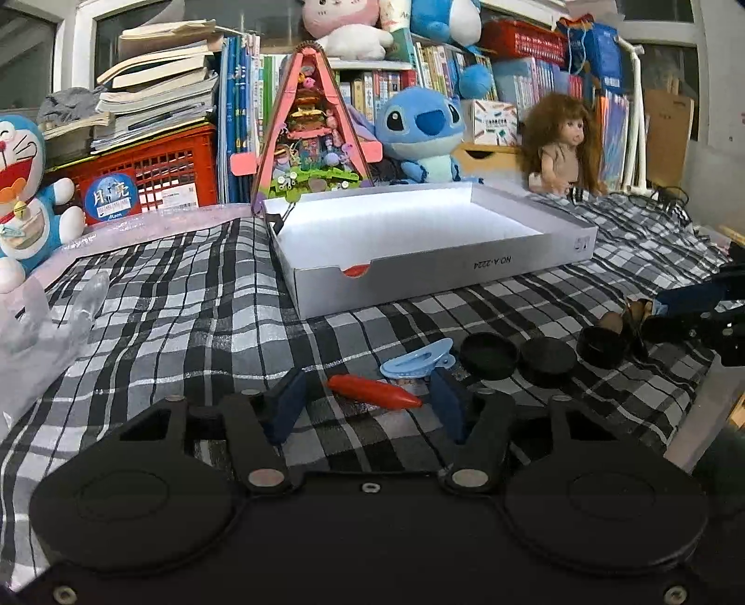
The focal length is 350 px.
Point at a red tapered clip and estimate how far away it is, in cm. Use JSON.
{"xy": [373, 391], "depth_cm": 15.0}
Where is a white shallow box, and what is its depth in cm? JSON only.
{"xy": [419, 279], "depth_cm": 23.3}
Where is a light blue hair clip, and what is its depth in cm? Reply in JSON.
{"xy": [416, 360], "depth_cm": 17.1}
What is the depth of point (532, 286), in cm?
25.6
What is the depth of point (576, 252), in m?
0.291
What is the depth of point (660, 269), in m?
0.276
